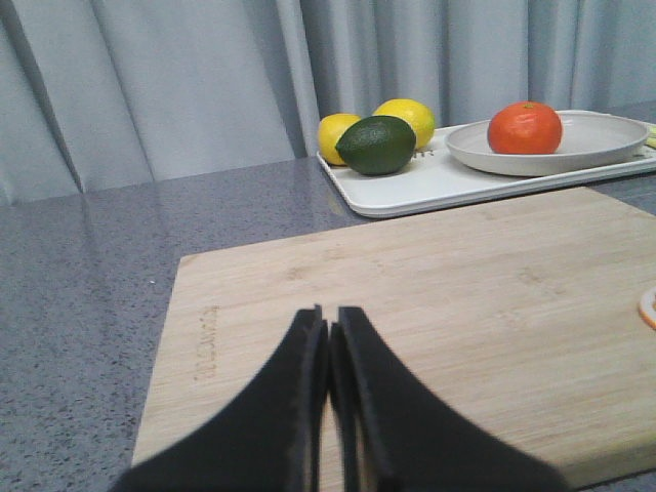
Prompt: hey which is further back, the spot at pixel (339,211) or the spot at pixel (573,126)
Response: the spot at pixel (573,126)

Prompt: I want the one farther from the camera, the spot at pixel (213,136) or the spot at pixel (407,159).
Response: the spot at pixel (213,136)

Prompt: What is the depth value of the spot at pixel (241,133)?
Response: 66.6 cm

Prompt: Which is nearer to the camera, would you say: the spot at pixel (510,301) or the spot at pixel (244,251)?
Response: the spot at pixel (510,301)

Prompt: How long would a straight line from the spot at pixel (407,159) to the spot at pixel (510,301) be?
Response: 30.2 cm

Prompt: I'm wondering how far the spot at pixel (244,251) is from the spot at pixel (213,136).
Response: 33.4 cm

